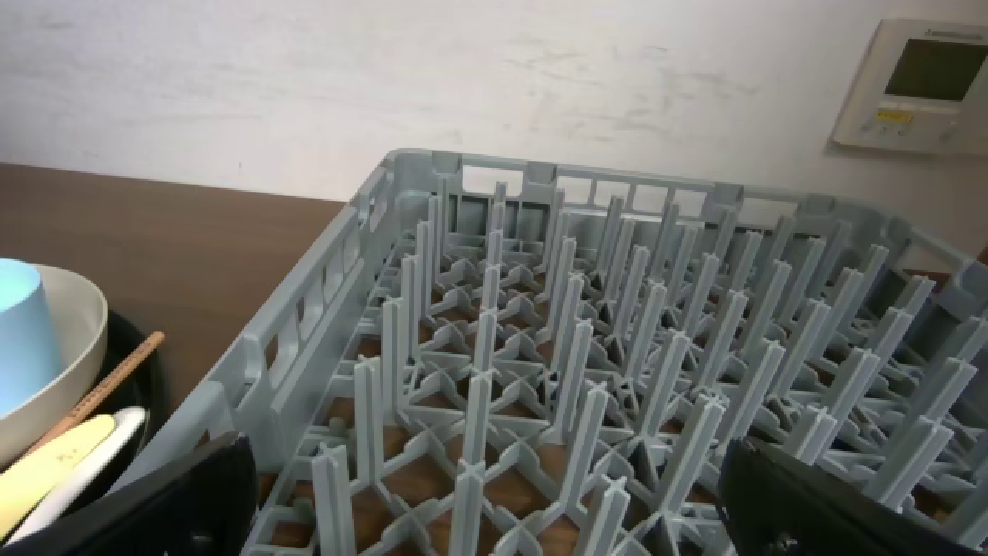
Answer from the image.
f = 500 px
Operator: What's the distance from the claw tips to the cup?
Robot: 29.7 cm.
